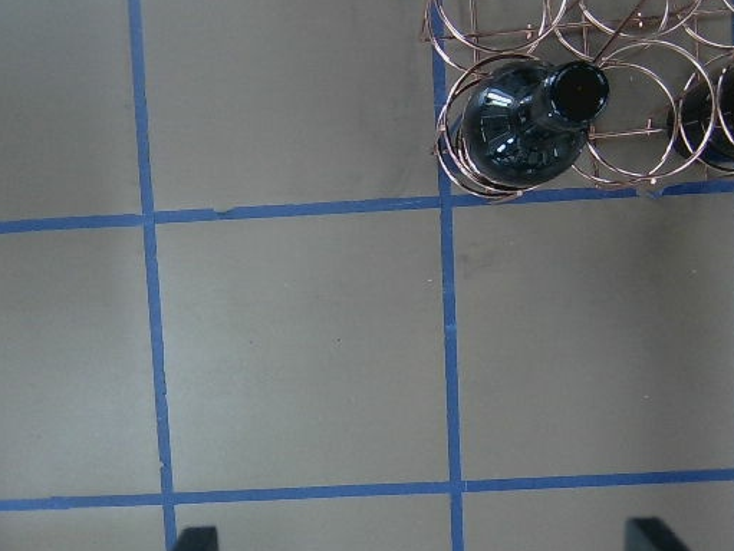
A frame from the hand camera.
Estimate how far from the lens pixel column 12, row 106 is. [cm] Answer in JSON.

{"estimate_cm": 54.8}

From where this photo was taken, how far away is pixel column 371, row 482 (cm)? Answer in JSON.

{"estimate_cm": 55.9}

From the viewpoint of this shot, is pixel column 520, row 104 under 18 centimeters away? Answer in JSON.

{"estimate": false}

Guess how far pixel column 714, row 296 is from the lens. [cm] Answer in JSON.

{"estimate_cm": 54.0}

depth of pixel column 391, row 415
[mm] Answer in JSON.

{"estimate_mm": 555}

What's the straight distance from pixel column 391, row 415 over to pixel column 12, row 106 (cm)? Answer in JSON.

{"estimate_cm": 40.3}

